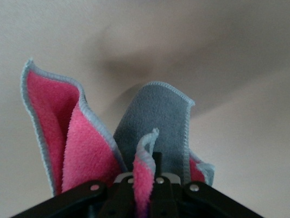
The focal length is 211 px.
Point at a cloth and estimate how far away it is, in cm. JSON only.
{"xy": [94, 136], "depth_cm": 13.2}
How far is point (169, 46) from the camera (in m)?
0.222
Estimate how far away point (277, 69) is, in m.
0.251
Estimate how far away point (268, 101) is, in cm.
27.2
